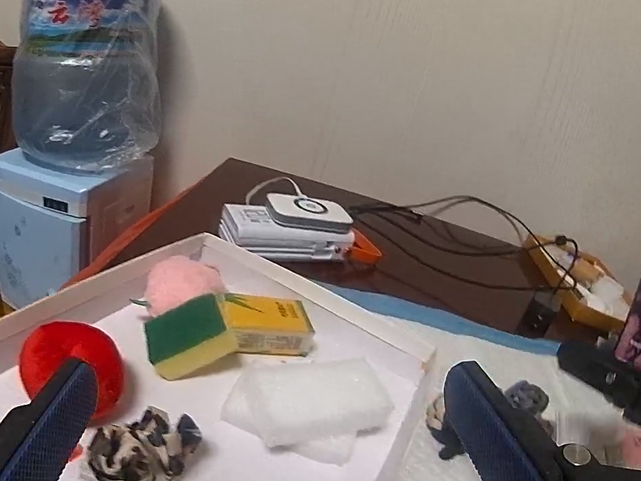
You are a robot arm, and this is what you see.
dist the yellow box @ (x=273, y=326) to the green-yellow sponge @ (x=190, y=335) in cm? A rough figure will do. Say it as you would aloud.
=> Seven centimetres.
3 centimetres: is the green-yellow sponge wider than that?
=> Yes.
